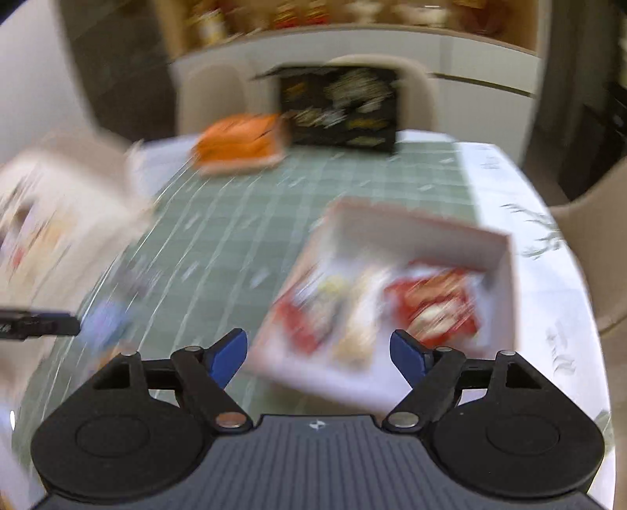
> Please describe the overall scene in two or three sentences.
The photograph shows a table in an indoor room, with several packages and containers placed on it and pale chairs around it. A dark gripper with two blue-padded fingers extends into the view from the bottom edge. Behind the table, there is a pale curved cabinet with various items on a shelf.
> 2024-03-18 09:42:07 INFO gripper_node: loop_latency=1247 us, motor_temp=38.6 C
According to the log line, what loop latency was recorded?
1247 us
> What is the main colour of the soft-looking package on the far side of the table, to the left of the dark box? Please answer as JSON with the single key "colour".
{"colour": "orange"}
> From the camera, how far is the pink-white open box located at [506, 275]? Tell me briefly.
The camera is 0.236 m from the pink-white open box located at [506, 275].
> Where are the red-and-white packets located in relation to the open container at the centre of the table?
The red-and-white packets are inside the open container.
